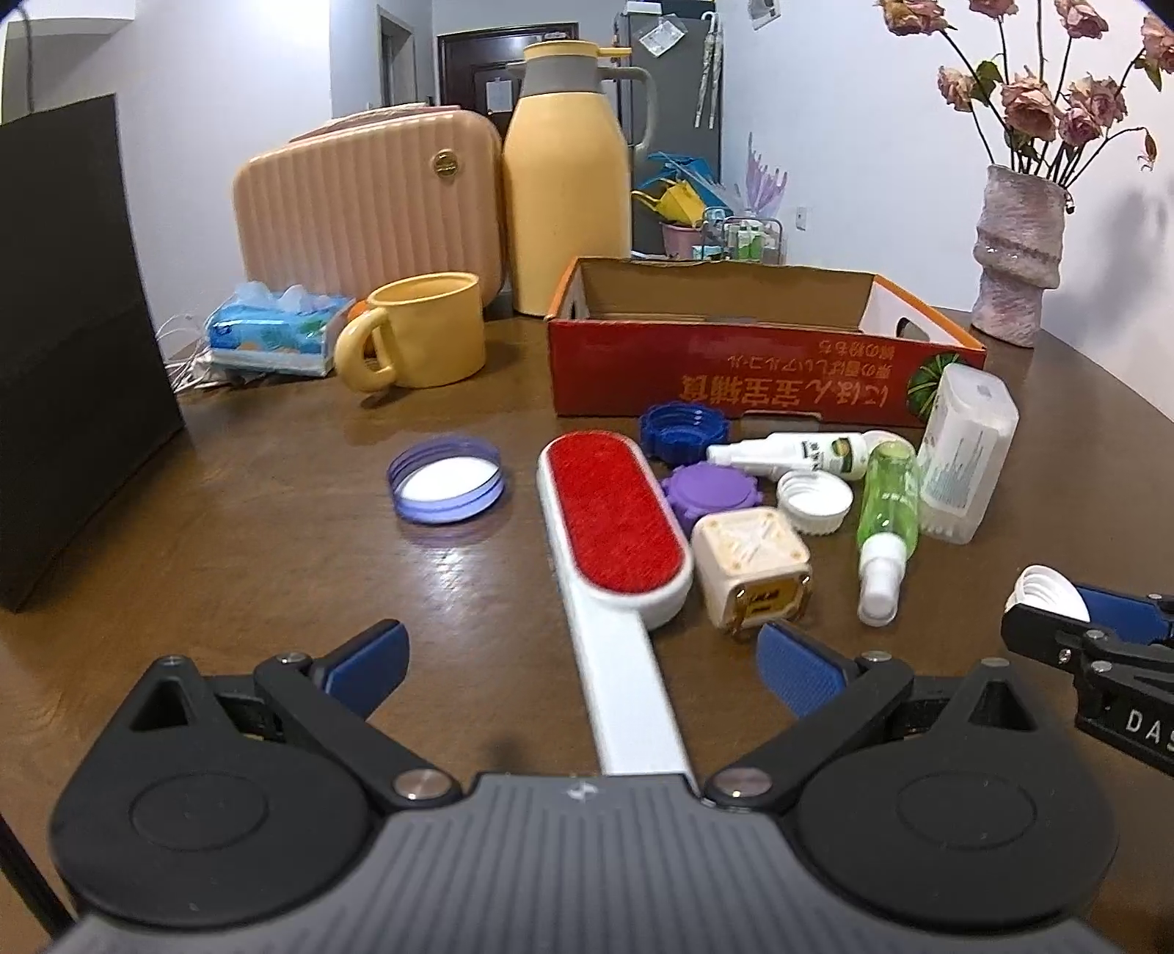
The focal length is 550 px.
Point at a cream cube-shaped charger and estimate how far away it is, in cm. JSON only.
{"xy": [753, 566], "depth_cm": 20.9}
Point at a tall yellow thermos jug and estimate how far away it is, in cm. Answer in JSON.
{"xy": [569, 191], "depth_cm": 50.3}
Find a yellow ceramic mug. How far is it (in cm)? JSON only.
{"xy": [426, 331], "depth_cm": 41.0}
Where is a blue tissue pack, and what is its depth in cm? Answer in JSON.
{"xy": [276, 331], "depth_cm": 44.0}
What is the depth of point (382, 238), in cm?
51.0
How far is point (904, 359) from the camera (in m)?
0.330
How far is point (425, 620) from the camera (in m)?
0.234
